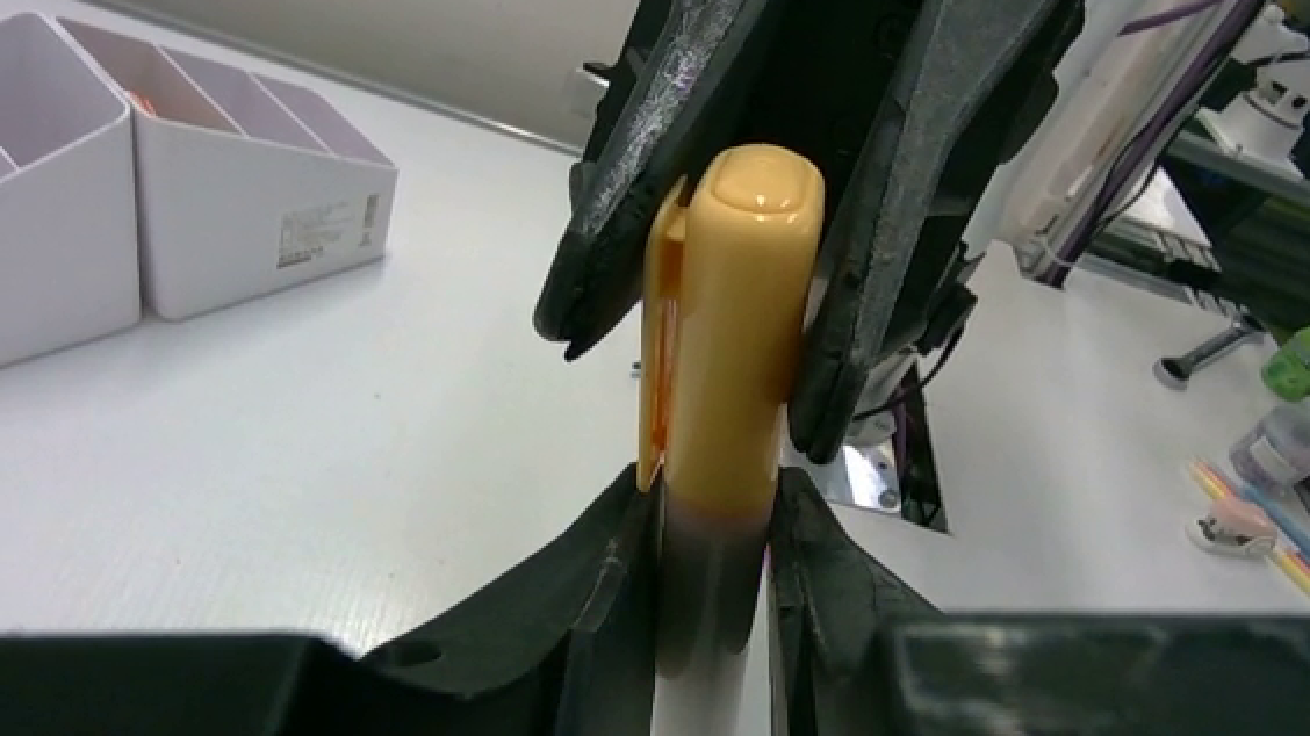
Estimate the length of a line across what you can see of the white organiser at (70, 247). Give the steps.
Actual size: about 14.7 cm
Edge pixels: (69, 42), (69, 344)
Size in the image = 344 - 42 = 302 px
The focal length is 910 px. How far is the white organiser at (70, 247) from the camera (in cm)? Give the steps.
Distance = focal length * actual size / size in the image = 910 * 14.7 / 302 = 44.3 cm
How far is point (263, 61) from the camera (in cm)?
70.6
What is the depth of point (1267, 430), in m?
0.780
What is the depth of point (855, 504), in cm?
58.6
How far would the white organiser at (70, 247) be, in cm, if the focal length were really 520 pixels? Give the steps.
Distance = focal length * actual size / size in the image = 520 * 14.7 / 302 = 25.3 cm
